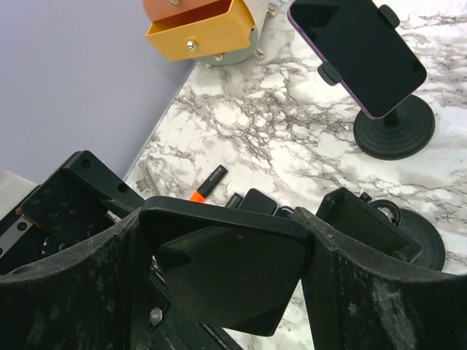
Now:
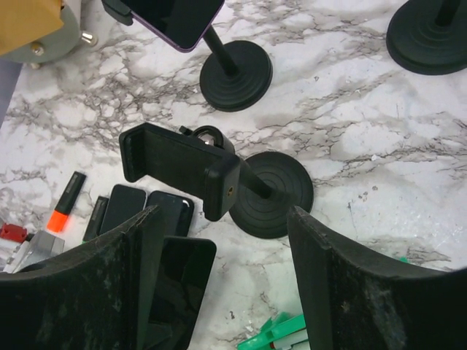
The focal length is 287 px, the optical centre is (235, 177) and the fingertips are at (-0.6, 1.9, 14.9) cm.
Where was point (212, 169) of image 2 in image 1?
[402, 254]
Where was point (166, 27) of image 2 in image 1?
[359, 89]
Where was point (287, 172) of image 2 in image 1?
[422, 236]
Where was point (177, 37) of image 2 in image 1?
[368, 102]
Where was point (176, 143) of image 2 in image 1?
[370, 217]
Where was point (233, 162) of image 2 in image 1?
[417, 250]
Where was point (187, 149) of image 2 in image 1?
[379, 225]
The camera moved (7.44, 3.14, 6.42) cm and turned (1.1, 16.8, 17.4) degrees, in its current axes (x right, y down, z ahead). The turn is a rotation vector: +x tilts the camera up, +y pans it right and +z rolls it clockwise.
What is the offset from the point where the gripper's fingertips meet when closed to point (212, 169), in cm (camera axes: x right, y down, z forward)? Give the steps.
In image 1: (402, 254)
Lens distortion: small
With the camera's turn undone = (402, 254) rotated by (-1.1, -16.8, -17.4) degrees = (318, 215)
Shift in x = 318 - 212 = 106 px
Pixels from centre = 318 - 235 = 83 px
Depth = (focal length × move right - pixels from centre × move ahead) / shift = (287 × 7.44 - 83 × 6.42) / 106 = (2135.28 - 532.86) / 106 = 1602.42 / 106 = 15.1 cm
Right of the camera = (x - centre x) × depth / focal length = (212 - 235) × 15.1 / 287 = -1.2 cm
Down from the camera = (y - centre y) × depth / focal length = (169 - 177) × 15.1 / 287 = -0.4 cm
From the fingertips = (right, down, depth) - fingertips = (-1.2, -0.4, 15.1) - (-0.6, 1.9, 14.9) = (-0.6, -2.3, 0.2) cm
Between the fingers? no
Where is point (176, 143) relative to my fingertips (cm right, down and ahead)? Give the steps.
In image 1: (370, 217)
Lens distortion: small
With the camera's turn undone = (370, 217) rotated by (-1.1, -16.8, -17.4) degrees = (284, 192)
Shift in x = 284 - 176 = 108 px
Pixels from centre = 284 - 235 = 49 px
Depth = (focal length × move right - pixels from centre × move ahead) / shift = (287 × 7.44 - 49 × 6.42) / 108 = (2135.28 - 314.58) / 108 = 1820.7 / 108 = 16.9 cm
Right of the camera = (x - centre x) × depth / focal length = (176 - 235) × 16.9 / 287 = -3.5 cm
Down from the camera = (y - centre y) × depth / focal length = (143 - 177) × 16.9 / 287 = -2.0 cm
From the fingertips = (right, down, depth) - fingertips = (-3.5, -2.0, 16.9) - (-0.6, 1.9, 14.9) = (-2.9, -3.9, 2.0) cm
Between the fingers? no
